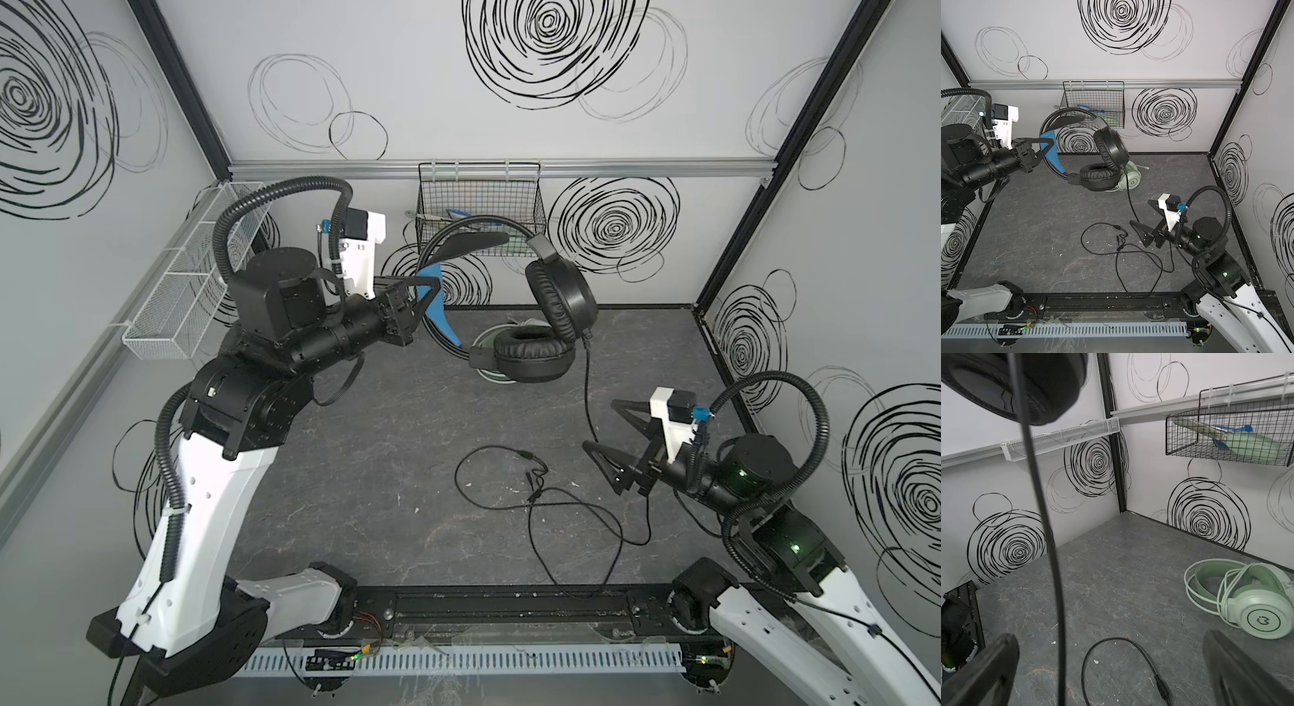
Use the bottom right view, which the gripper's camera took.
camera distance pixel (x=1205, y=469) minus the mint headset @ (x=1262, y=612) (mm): 298
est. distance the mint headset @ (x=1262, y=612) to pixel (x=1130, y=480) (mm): 741
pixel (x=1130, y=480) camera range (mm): 986
